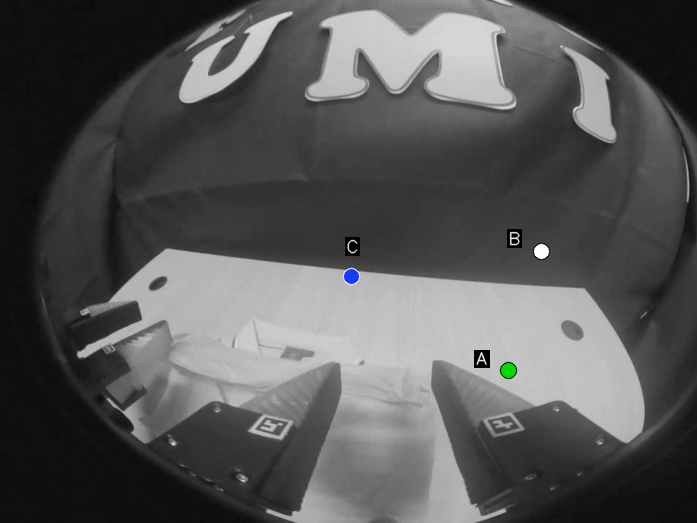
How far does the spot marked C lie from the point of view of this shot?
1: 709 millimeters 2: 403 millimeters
2: 403 millimeters
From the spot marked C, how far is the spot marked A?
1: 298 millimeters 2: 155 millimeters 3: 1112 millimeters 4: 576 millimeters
1: 298 millimeters
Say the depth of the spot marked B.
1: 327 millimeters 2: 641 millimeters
1: 327 millimeters
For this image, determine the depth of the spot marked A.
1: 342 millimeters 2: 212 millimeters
2: 212 millimeters
